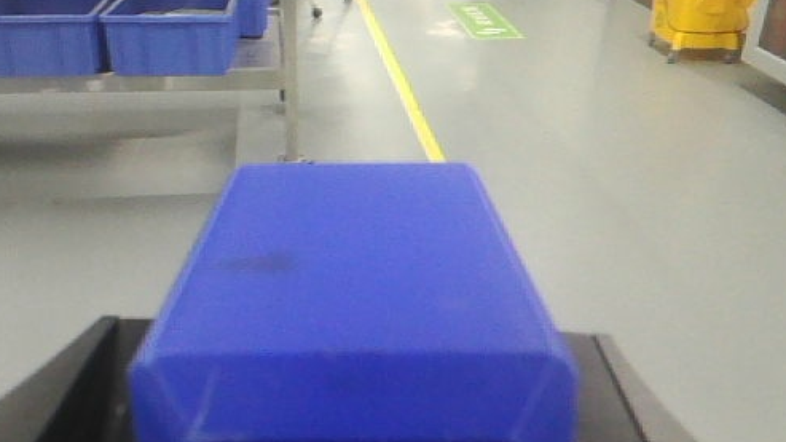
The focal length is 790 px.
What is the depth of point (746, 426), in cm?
153.5
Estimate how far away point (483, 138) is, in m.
2.85
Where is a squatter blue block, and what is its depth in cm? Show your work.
Position in the image: (354, 378)
Opposite edges: (133, 395), (574, 395)
Apparent size = 574 − 133 = 441 px
Physical size ≈ 4.3 cm
Distance from the camera = focal length × physical size / apparent size = 790 × 4.3 / 441 = 7.7 cm
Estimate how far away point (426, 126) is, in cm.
293.4
